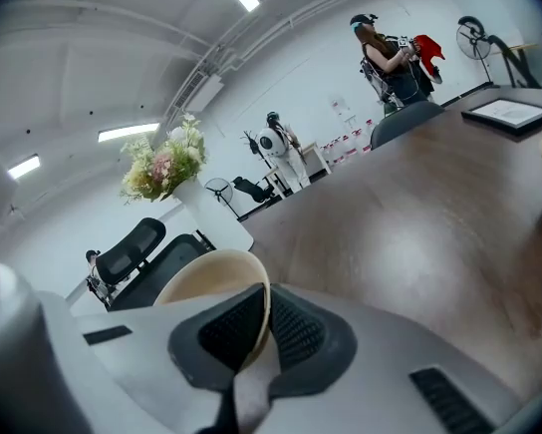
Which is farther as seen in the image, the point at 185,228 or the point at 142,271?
the point at 185,228

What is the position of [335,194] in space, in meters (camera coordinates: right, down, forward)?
(0.148, -0.052, 0.328)

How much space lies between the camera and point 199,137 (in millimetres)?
318

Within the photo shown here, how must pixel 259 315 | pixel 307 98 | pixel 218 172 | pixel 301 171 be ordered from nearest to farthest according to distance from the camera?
pixel 259 315 → pixel 301 171 → pixel 307 98 → pixel 218 172

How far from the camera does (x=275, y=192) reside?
304.6 cm

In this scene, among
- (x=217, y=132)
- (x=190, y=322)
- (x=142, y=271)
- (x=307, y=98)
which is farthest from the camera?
(x=217, y=132)

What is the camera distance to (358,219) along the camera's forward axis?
214 millimetres

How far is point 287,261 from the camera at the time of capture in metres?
0.248

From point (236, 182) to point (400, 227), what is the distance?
3.191 m

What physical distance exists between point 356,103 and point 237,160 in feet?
8.710

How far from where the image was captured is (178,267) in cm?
61.9

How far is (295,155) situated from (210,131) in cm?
243.4

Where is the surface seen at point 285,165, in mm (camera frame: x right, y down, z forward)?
(188, -670, 1874)

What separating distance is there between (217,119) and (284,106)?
1.528m

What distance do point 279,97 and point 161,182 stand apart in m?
3.037

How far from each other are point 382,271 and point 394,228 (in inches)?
2.41

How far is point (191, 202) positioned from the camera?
32.9cm

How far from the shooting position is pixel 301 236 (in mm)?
282

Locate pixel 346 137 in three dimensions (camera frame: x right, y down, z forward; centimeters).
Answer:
(128.7, -134.6, 221.1)

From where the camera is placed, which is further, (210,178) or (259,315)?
(210,178)

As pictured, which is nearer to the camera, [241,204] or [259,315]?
[259,315]

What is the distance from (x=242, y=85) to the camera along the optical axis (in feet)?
7.828

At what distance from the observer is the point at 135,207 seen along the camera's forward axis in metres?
2.459
